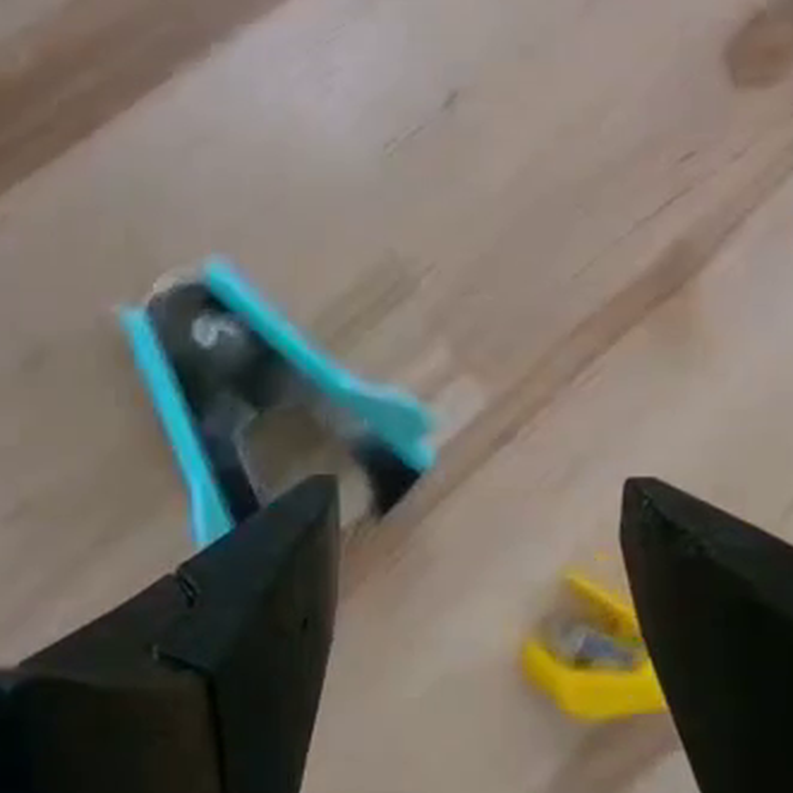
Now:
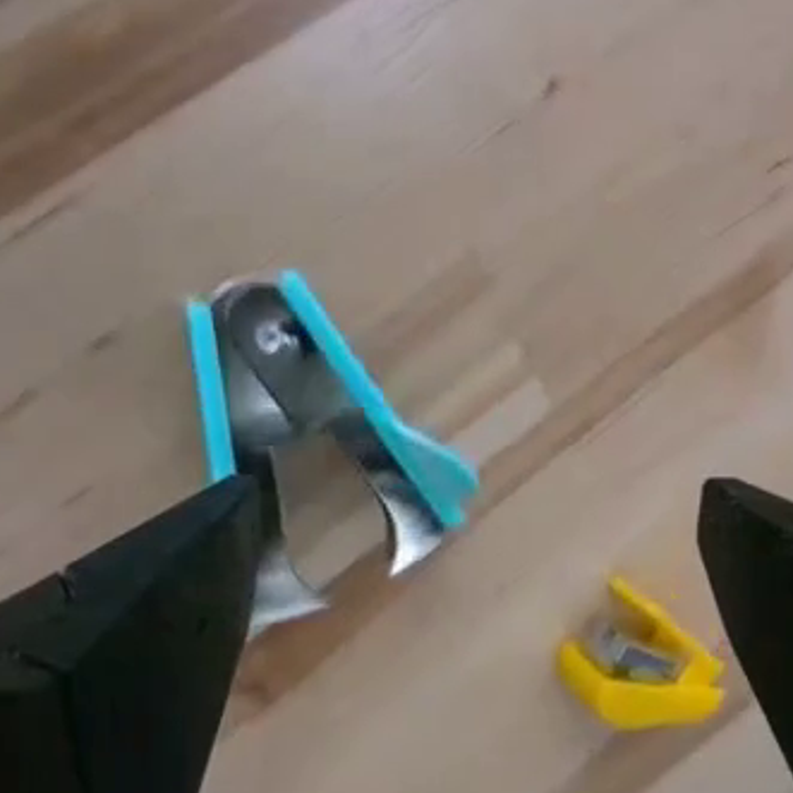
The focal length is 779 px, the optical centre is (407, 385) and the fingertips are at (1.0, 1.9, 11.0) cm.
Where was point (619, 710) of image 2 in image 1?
[583, 702]
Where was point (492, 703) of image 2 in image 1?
[461, 699]
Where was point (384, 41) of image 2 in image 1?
[293, 59]
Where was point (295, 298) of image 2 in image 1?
[223, 296]
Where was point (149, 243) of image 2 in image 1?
[79, 256]
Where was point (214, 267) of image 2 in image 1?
[142, 274]
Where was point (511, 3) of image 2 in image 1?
[409, 19]
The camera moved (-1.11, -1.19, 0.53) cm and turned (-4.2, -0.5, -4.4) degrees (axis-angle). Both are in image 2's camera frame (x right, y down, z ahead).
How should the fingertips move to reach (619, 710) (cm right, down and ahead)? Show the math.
In image 1: (583, 702)
Lens distortion: small
Without the rotation = (583, 702) rotated by (4.2, 0.5, 4.4) degrees = (563, 650)
Parallax in y = 650 - 710 = -60 px
Pixels from centre = 650 - 385 = 265 px
Depth = (focal length * move down - pixels from centre * move ahead) / parallax = (779 * (-1.19) - 265 * 0.53) / (-60) = (-927.01 - 140.45) / (-60) = -1067.46 / (-60) = 17.8 cm
Right of the camera = (x - centre x) * depth / focal length = (619 - 407) * 17.8 / 779 = 4.8 cm
Down from the camera = (y - centre y) * depth / focal length = (710 - 385) * 17.8 / 779 = 7.4 cm
Offset = (right, down, depth) - fingertips = (4.8, 7.4, 17.8) - (1.0, 1.9, 11.0) = (3.8, 5.5, 6.8) cm
Between the fingers? no
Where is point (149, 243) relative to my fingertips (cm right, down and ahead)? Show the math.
In image 1: (79, 256)
Lens distortion: small
Without the rotation = (79, 256) rotated by (4.2, 0.5, 4.4) degrees = (95, 172)
Parallax in y = 172 - 243 = -71 px
Pixels from centre = 172 - 385 = -213 px
Depth = (focal length * move down - pixels from centre * move ahead) / parallax = (779 * (-1.19) - (-213) * 0.53) / (-71) = (-927.01 - (-112.89)) / (-71) = -814.12 / (-71) = 11.5 cm
Right of the camera = (x - centre x) * depth / focal length = (149 - 407) * 11.5 / 779 = -3.8 cm
Down from the camera = (y - centre y) * depth / focal length = (243 - 385) * 11.5 / 779 = -2.1 cm
Offset = (right, down, depth) - fingertips = (-3.8, -2.1, 11.5) - (1.0, 1.9, 11.0) = (-4.8, -4.0, 0.5) cm
Between the fingers? no
